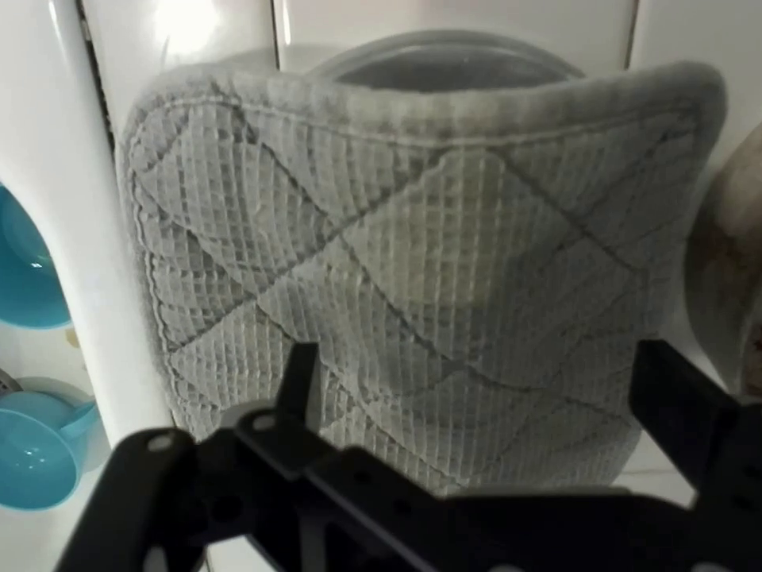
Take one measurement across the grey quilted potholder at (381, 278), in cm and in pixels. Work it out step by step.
Real size ≈ 16.2 cm
Edge pixels: (141, 280), (673, 277)
Size in pixels = √((673 - 141)² + (280 - 277)²) = 532 px
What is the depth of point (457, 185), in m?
0.12
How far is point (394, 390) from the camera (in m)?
0.17
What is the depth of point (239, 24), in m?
0.17
